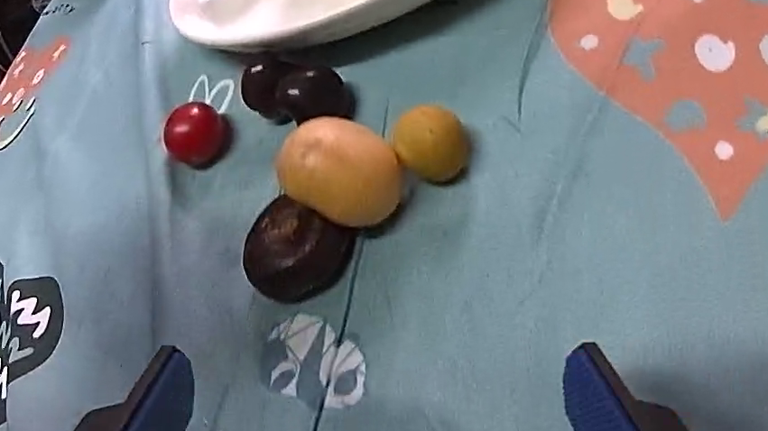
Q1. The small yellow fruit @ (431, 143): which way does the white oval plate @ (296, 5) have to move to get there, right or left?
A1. right

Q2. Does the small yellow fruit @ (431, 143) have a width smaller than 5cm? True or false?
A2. true

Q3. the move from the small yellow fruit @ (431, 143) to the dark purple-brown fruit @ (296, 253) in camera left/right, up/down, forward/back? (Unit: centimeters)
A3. left by 4.7cm / down by 3.8cm / forward by 0.4cm

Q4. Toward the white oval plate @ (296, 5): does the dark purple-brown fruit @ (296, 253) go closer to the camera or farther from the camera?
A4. farther

